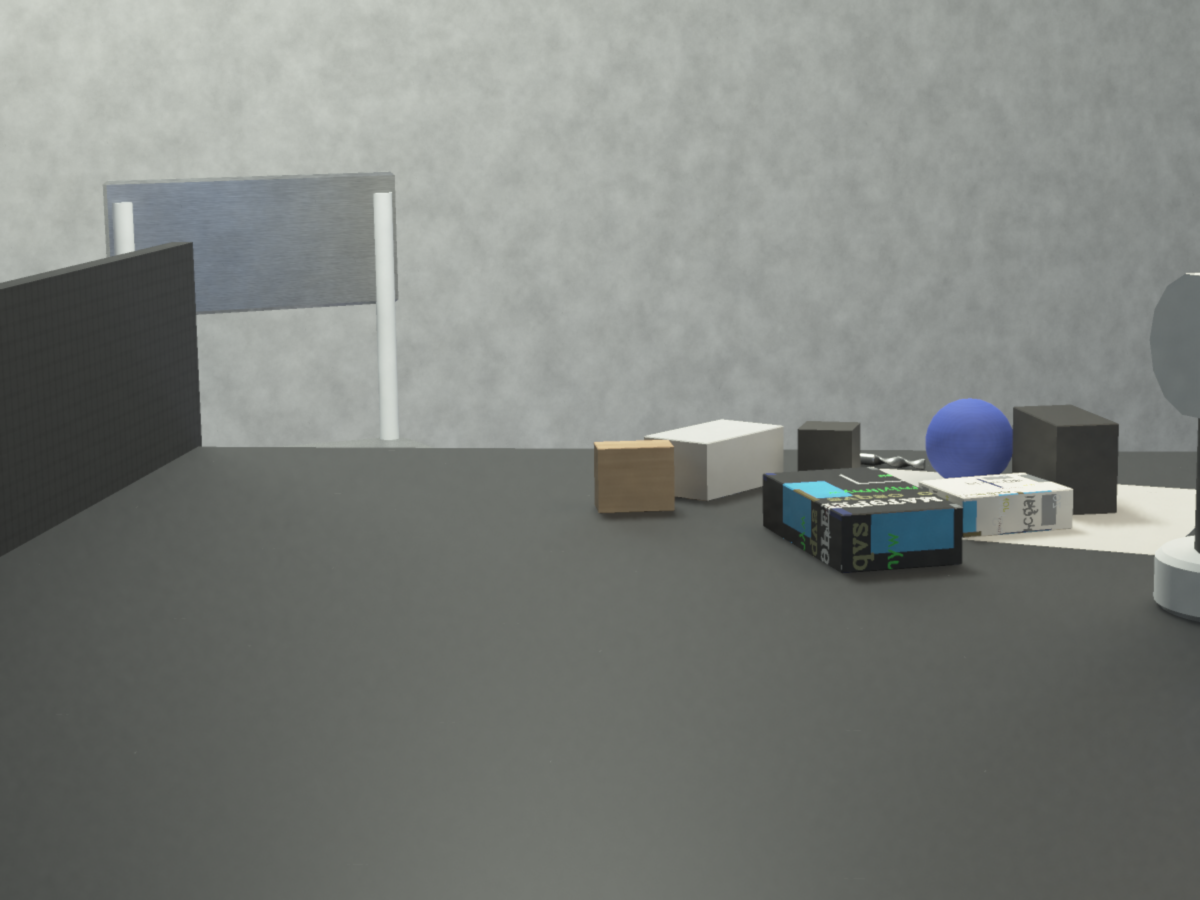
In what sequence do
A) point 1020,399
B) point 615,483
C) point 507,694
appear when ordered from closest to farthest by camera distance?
point 507,694, point 615,483, point 1020,399

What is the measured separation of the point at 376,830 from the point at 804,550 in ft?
1.998

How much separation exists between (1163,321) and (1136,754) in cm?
35.9

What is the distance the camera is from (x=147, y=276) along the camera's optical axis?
1.848m

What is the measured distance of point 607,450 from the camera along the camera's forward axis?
164.9cm

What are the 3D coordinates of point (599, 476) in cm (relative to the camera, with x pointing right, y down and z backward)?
(0.0, 2.0, -165.2)

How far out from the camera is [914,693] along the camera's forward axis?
115.9cm

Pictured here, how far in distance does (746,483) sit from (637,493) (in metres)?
0.119

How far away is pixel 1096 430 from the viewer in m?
1.612

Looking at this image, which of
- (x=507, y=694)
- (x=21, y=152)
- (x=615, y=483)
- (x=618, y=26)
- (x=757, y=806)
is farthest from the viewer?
(x=618, y=26)

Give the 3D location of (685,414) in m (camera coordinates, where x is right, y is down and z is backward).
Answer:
(0.175, -0.073, -4.452)

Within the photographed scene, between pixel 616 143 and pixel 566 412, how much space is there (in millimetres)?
540

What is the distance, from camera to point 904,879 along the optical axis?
89.0 cm

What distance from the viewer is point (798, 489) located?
1524 mm

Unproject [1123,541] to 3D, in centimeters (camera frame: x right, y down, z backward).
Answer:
(36.7, 6.4, -152.7)

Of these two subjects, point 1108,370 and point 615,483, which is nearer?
point 615,483

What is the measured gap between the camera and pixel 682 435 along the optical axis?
5.669ft

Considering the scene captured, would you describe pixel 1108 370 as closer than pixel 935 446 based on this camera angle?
No

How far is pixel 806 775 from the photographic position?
3.364 feet

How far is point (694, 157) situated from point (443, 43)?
1.915 feet

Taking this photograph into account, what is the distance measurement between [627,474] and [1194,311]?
0.503 m

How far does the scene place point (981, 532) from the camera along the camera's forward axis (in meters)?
1.549
